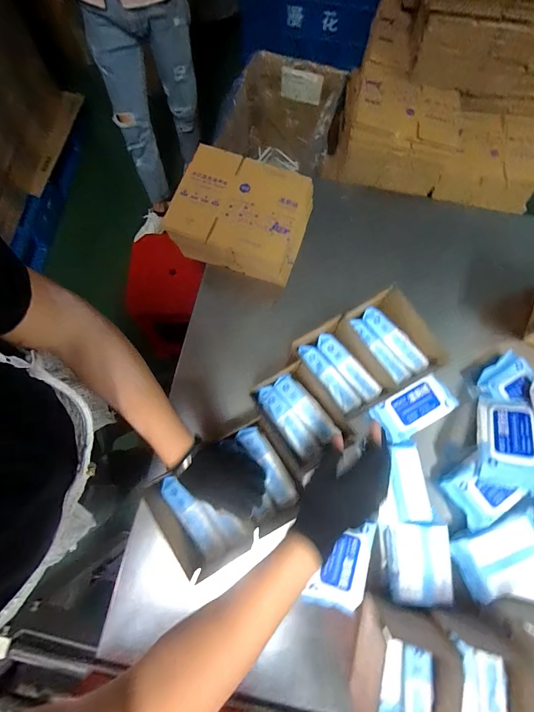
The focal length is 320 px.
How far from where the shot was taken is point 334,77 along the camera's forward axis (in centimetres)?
106.9

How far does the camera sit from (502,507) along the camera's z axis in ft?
1.975

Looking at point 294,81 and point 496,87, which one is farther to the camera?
point 294,81

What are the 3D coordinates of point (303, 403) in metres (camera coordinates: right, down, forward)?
(0.065, 0.085, 0.563)

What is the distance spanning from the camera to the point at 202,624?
0.313 meters

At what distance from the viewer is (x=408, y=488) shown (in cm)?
60.7

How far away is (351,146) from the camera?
78.6cm

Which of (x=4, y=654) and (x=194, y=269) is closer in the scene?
(x=4, y=654)

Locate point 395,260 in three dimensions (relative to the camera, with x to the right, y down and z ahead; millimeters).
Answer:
(324, -243, 801)

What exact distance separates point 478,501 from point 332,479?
0.423 metres

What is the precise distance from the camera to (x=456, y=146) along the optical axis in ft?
2.616

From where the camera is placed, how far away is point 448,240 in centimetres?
77.7

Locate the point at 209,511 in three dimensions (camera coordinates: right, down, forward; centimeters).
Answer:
(-9.4, 25.6, 52.1)

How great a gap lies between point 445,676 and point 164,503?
48.8 centimetres

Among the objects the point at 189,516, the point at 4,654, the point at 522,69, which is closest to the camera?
the point at 189,516

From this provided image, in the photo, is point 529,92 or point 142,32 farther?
point 142,32

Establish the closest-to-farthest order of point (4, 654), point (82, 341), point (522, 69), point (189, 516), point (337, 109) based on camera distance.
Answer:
1. point (82, 341)
2. point (189, 516)
3. point (4, 654)
4. point (522, 69)
5. point (337, 109)

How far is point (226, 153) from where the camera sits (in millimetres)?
672

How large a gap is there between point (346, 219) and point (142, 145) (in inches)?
39.69

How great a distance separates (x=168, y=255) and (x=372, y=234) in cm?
63.6

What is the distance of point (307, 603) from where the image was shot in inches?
22.70

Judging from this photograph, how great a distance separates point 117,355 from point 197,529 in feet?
1.027

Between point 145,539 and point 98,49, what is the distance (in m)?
1.666
